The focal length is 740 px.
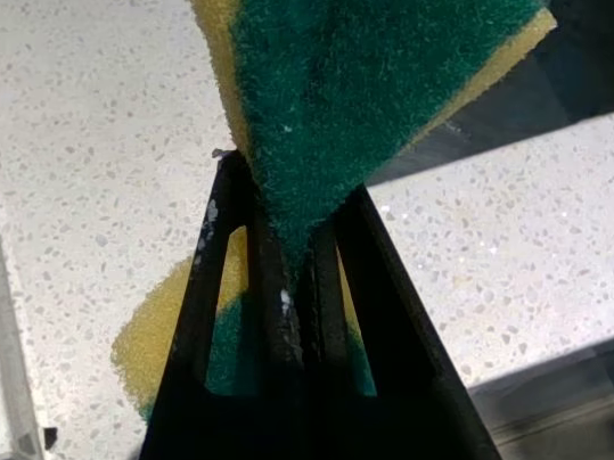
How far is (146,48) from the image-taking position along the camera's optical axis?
38.0 cm

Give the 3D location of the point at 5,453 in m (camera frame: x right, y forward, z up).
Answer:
(-0.106, 0.251, -0.078)

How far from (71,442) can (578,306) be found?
22.1 centimetres

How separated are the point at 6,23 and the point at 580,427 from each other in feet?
3.31

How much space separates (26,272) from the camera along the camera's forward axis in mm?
321

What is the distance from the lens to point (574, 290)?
338 mm

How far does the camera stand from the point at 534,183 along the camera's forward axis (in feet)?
1.18

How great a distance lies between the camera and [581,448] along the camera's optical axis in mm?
1112

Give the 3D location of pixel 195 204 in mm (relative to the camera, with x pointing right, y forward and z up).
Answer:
(-53, 343, 12)

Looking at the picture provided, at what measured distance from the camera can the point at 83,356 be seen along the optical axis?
0.31 metres

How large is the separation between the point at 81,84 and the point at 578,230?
9.81 inches

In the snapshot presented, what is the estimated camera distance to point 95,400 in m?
0.30

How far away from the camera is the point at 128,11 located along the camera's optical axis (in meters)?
0.39

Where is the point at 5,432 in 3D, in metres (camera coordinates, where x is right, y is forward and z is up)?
(-0.107, 0.255, -0.072)

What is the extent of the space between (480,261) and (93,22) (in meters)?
0.23

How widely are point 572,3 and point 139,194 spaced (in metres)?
0.53

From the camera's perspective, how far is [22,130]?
353mm

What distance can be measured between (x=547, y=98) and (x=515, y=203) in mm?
338
